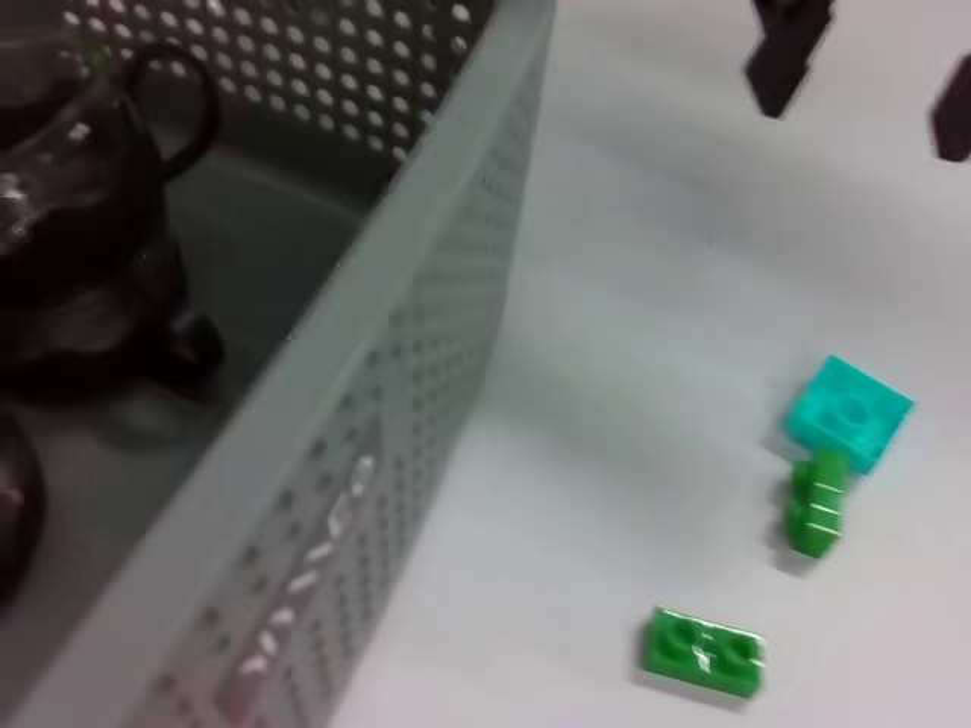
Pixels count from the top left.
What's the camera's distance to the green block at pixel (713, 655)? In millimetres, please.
About 258 mm

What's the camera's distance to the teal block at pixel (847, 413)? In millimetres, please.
About 312 mm

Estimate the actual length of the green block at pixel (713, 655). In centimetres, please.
About 3.2 cm

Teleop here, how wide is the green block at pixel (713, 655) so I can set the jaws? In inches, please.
About 0.7 in

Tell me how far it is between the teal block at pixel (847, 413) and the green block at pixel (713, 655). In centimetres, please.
About 10.3 cm

